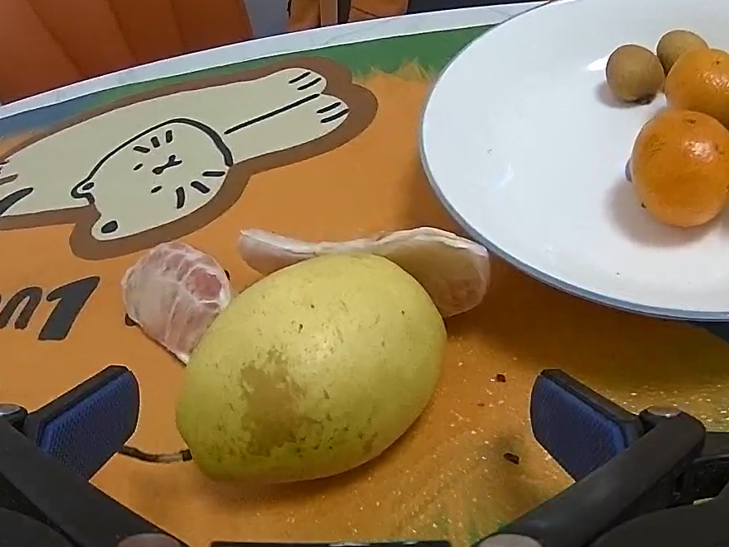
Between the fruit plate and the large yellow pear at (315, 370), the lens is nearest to the large yellow pear.
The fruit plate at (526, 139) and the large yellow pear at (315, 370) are 152 millimeters apart.
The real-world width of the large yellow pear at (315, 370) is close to 82 millimeters.
